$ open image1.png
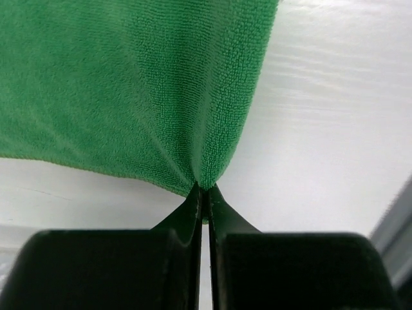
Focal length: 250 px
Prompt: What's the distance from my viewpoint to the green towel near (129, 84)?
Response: 0.127 meters

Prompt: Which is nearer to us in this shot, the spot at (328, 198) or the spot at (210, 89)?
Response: the spot at (210, 89)

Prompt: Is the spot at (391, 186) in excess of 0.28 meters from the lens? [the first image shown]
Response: nope

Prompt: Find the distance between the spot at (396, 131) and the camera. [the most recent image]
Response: 0.138 meters

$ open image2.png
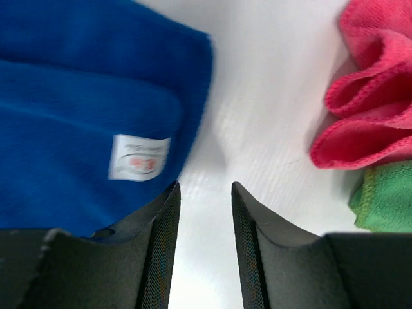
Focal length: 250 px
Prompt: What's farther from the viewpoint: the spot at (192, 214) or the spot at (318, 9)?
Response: the spot at (192, 214)

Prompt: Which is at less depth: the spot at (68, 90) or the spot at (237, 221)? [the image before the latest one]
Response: the spot at (237, 221)

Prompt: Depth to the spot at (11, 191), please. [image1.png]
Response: 0.192 meters

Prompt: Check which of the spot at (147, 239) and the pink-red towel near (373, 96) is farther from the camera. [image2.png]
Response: the pink-red towel near (373, 96)

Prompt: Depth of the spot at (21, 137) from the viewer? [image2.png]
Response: 0.136 meters

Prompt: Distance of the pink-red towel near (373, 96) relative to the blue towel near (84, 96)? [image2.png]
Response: 0.158 meters

